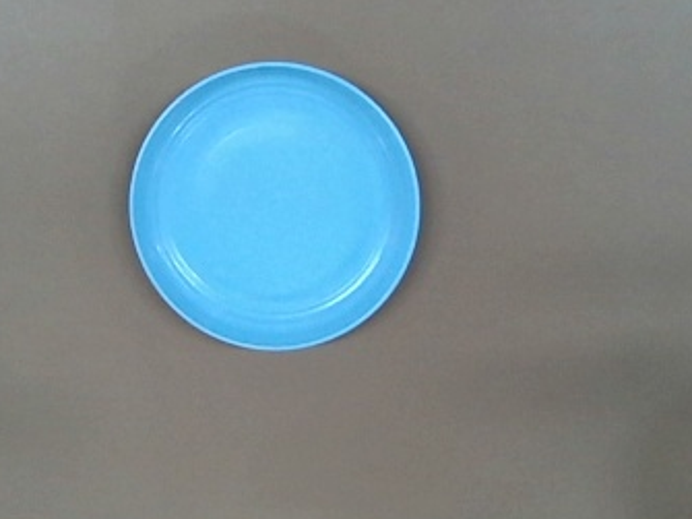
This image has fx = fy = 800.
Prompt: What's the z-distance of the blue plate at (275,205) from the camera (cm)? Number only.
Response: 56.7

Prompt: What is the distance between the camera and point (193,131) (cm)? Number only.
Response: 55.0

Prompt: Compute the depth of point (184,304) in camera coordinates. In cm, please. Number only.
Response: 57.1

Prompt: distance camera point (17,319)
In cm, please. Number only.
Response: 58.4

Prompt: Tell me how far into the scene point (321,431) sits, measured from the camera. In cm, please. Number only.
Response: 61.1

Prompt: Point (600,342) — depth (cm)? Number only.
Response: 60.5

